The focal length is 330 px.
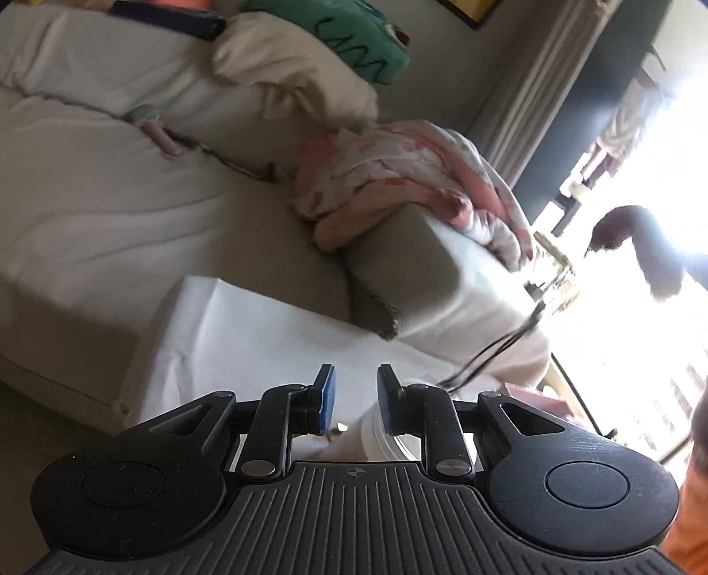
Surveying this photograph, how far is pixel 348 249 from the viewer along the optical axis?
0.656 metres

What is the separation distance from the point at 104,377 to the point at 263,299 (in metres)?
0.264

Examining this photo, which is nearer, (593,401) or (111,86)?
(111,86)

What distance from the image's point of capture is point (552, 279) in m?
2.111

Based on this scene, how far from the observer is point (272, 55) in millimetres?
610

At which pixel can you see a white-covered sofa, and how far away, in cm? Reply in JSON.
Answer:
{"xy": [111, 208], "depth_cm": 38.7}

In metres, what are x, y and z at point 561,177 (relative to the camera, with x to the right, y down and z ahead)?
(0.704, -0.392, 0.926)

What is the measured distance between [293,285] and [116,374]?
0.987ft

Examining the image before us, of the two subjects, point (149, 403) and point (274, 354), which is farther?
point (274, 354)

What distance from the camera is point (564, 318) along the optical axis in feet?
7.612

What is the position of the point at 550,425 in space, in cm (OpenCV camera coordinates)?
(5.2, 3.5, 7.2)

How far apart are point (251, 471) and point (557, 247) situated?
8.222 feet

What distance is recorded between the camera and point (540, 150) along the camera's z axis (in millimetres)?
827

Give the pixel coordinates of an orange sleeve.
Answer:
(688, 522)

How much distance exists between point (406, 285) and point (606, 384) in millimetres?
2531

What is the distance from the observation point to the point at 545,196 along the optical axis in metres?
0.959

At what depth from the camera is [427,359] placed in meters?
0.420

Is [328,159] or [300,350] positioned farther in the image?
[328,159]

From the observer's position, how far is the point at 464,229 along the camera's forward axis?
515 millimetres
